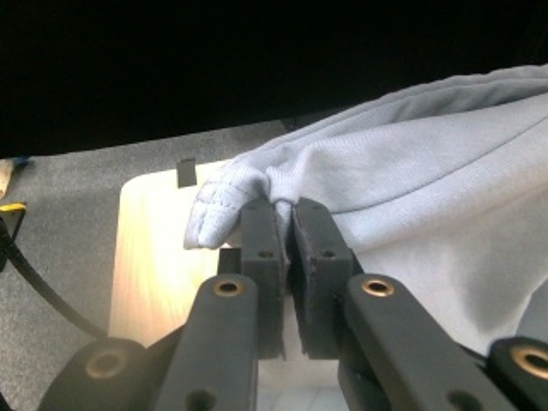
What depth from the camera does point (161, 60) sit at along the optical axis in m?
1.197

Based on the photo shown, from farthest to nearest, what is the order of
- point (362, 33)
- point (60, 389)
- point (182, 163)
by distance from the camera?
point (362, 33) > point (182, 163) > point (60, 389)

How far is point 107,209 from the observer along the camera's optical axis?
136.6 cm

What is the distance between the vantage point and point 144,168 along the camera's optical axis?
1544 millimetres

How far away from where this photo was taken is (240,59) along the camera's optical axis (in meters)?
1.243

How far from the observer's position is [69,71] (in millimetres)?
1165

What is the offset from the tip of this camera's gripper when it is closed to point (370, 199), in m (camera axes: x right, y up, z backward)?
(0.030, 0.008, -0.010)

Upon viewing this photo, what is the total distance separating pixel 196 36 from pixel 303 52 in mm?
364

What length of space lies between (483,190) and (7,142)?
1.591m

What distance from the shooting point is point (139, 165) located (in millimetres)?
1565

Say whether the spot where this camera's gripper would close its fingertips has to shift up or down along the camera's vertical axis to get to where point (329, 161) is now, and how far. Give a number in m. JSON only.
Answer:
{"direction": "up", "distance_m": 0.020}

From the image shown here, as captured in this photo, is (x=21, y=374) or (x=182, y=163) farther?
(x=21, y=374)

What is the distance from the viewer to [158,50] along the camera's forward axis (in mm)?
1173

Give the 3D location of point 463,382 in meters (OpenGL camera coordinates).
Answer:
(0.025, -0.023, -0.050)

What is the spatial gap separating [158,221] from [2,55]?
3.795 feet

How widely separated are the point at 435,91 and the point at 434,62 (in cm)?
145.3

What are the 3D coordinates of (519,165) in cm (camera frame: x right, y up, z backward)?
(7.2, 1.2, -11.4)

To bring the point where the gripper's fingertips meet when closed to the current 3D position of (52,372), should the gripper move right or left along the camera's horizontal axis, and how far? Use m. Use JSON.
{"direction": "left", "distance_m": 0.571}

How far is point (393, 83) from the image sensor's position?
1420 mm

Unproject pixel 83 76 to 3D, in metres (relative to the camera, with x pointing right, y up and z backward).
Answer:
(-0.631, 0.428, -1.183)

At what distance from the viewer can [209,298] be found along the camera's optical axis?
66mm

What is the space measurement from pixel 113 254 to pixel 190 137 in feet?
2.292

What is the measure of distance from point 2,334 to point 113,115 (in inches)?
30.62

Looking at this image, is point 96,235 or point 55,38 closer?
point 55,38

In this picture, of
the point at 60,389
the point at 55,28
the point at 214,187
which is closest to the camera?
the point at 60,389

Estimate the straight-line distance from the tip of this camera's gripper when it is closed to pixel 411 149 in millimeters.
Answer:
50

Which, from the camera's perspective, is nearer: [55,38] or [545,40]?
[55,38]
